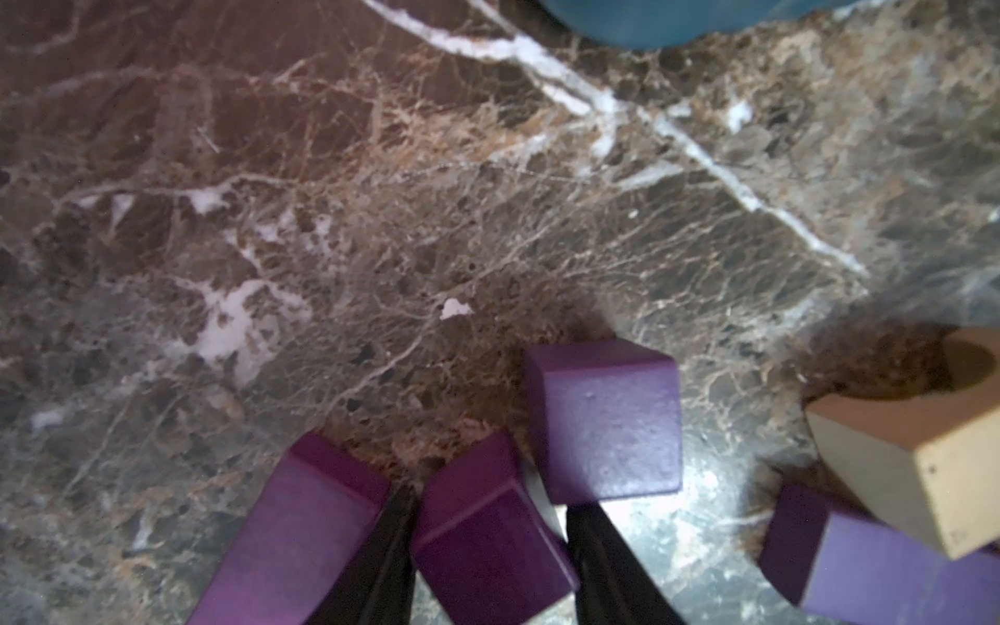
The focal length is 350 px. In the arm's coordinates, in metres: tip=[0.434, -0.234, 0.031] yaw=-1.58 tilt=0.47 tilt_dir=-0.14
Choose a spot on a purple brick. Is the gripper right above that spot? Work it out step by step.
Purple brick: at (487, 548)
Going straight down, the gripper lands at: (491, 501)
Error right in the picture ≈ -0.002 m
Error up in the picture ≈ 0.001 m
Picture right, in the arm's axes = (cos(yaw), sin(yaw)) = (cos(-1.58), sin(-1.58)) = (-0.009, -1.000)
Picture up, in the arm's axes = (-sin(yaw), cos(yaw)) = (1.000, -0.009)
Move = error right × picture right + error up × picture up = -0.002 × (-0.009, -1.000) + 0.001 × (1.000, -0.009) = (0.001, 0.002) m
Target = tip + move = (0.434, -0.234) + (0.001, 0.002) = (0.435, -0.232) m
Distance to move = √(0.001² + 0.002²) = 0.002 m
Lined up (within 0.02 m)? 0.002 < 0.02, so yes
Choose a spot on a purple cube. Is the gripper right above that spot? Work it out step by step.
Purple cube: at (310, 519)
Going straight down, the gripper lands at: (491, 501)
Error right in the picture ≈ -0.046 m
Error up in the picture ≈ -0.001 m
Picture right, in the arm's axes = (cos(yaw), sin(yaw)) = (cos(-1.58), sin(-1.58)) = (-0.009, -1.000)
Picture up, in the arm's axes = (-sin(yaw), cos(yaw)) = (1.000, -0.009)
Move = error right × picture right + error up × picture up = -0.046 × (-0.009, -1.000) + (-0.001) × (1.000, -0.009) = (-0.001, 0.046) m
Target = tip + move = (0.434, -0.234) + (-0.001, 0.046) = (0.433, -0.188) m
Distance to move = √((-0.001)² + 0.046²) = 0.046 m
Lined up (within 0.02 m)? 0.046 ≥ 0.02, so no
